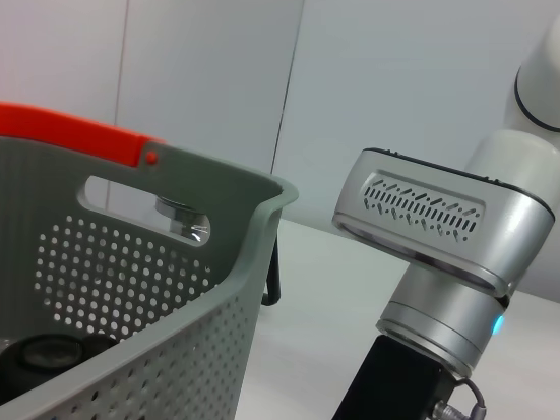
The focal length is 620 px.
What is the true 3D distance from point (285,407) to point (317,415), in centimeters? No need to be exact. -> 3 centimeters
Work out how far point (245,56) is from the camera's viewpoint. (Unit: centimeters) No need to be exact. -> 81 centimeters
What distance separates point (301,153) from the camera, in centimeters? No need to be exact. -> 97 centimeters
